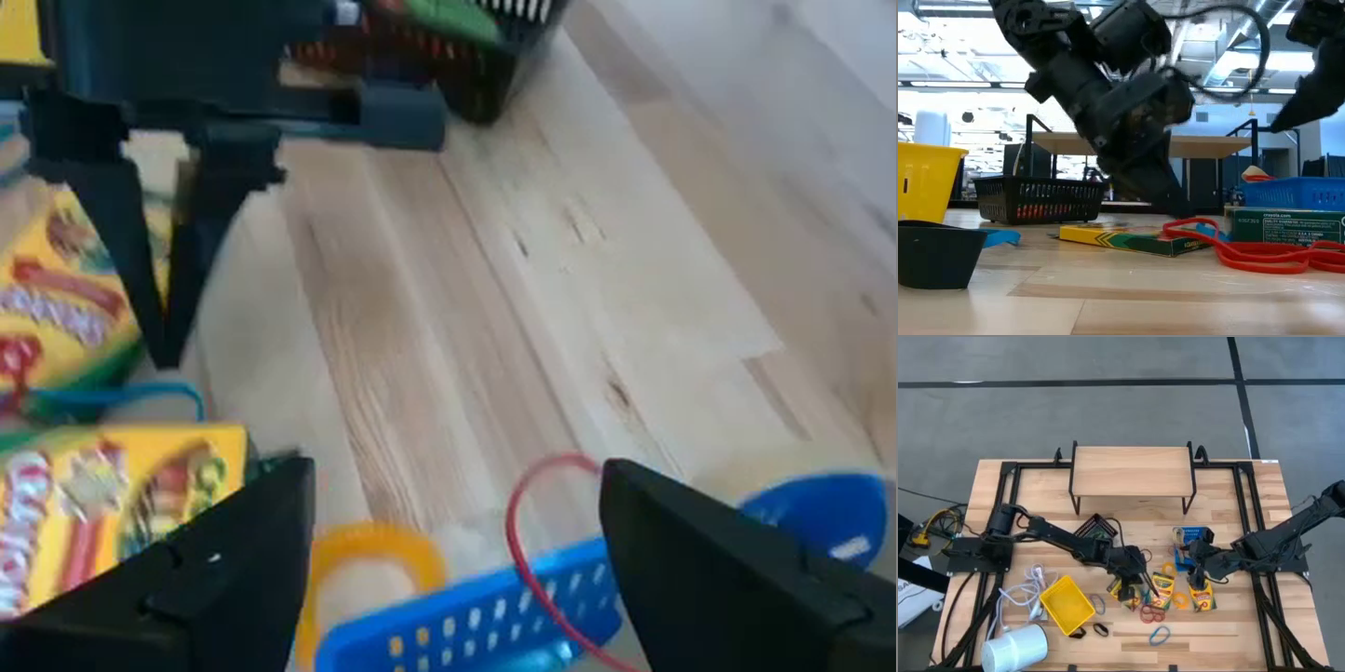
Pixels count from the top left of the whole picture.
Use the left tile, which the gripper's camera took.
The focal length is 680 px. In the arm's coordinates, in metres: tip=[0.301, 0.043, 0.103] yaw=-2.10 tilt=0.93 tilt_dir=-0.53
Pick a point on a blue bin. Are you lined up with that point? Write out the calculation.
Blue bin: at (516, 628)
Going straight down, the gripper lands at: (438, 593)
Offset right in the image: about 0.024 m
Offset up in the image: about -0.002 m
Image right, in the arm's axes = (cos(yaw), sin(yaw)) = (cos(-2.10), sin(-2.10)) = (-0.505, -0.863)
Image up, in the arm's axes = (-sin(yaw), cos(yaw)) = (0.863, -0.505)
Move = offset right * image right + offset up * image up = 0.024 * (-0.505, -0.863) + (-0.002) * (0.863, -0.505) = (-0.014, -0.020) m
New position = tip + move = (0.301, 0.043) + (-0.014, -0.020) = (0.287, 0.023) m
Distance to move = sqrt((-0.014)^2 + (-0.020)^2) = 0.024 m
Lined up (within 0.02 m)? 0.024 >= 0.02, so no
